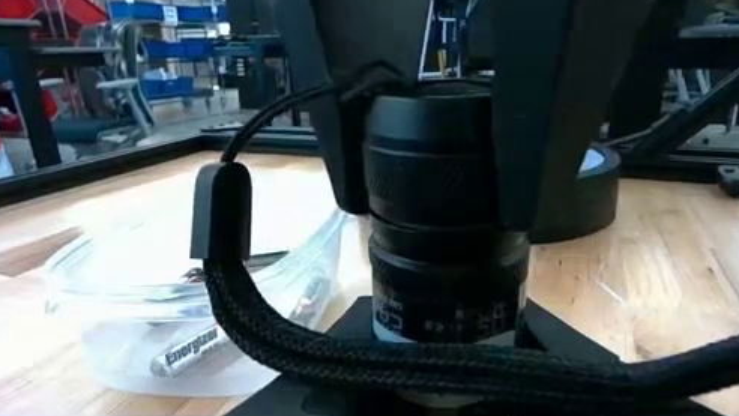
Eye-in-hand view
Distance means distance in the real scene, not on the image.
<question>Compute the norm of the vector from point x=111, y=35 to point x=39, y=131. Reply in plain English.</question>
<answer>roughly 1.591 meters</answer>
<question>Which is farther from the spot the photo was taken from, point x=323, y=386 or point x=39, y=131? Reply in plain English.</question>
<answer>Point x=39, y=131.</answer>
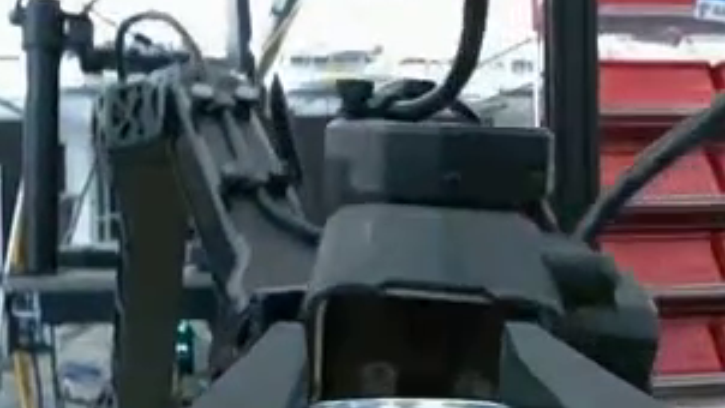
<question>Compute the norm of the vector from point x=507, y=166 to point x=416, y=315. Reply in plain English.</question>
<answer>roughly 0.082 meters</answer>
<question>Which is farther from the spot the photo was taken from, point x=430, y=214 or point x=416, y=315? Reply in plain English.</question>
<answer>Point x=430, y=214.</answer>
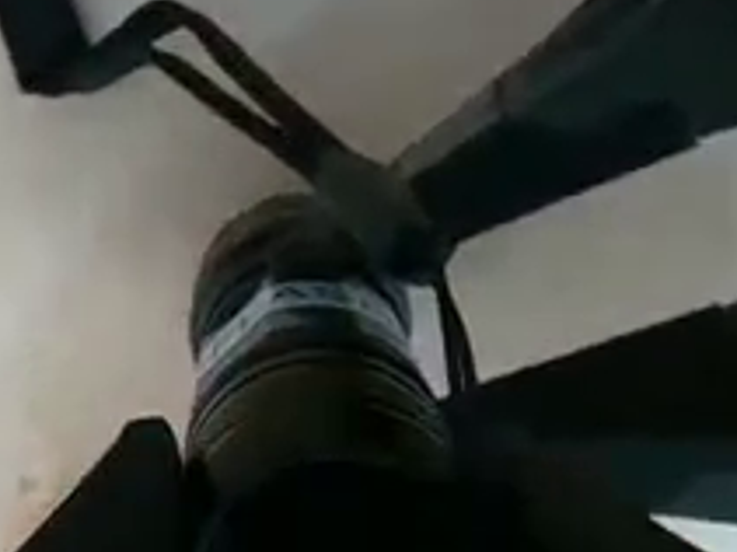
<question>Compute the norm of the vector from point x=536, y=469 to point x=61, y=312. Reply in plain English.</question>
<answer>roughly 0.121 meters</answer>
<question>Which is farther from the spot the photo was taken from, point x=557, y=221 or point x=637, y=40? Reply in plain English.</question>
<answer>Point x=557, y=221.</answer>
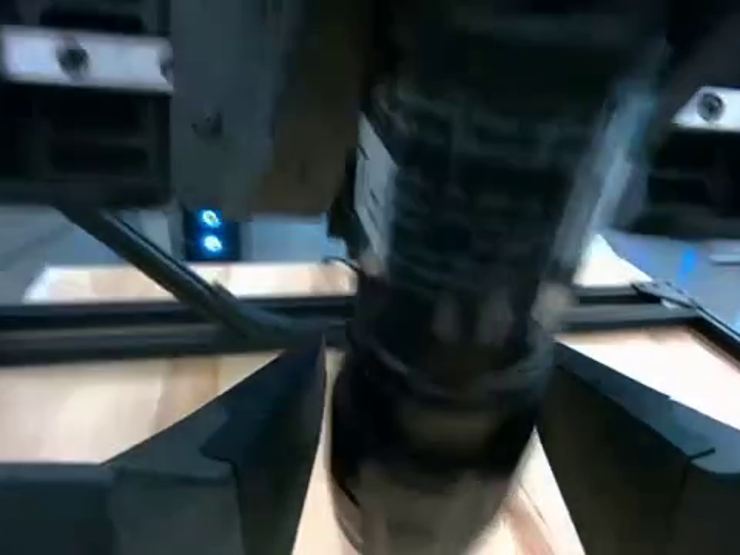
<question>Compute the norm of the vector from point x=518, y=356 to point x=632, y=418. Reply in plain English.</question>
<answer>roughly 0.018 meters</answer>
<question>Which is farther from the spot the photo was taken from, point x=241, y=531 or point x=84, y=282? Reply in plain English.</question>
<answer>Point x=84, y=282.</answer>
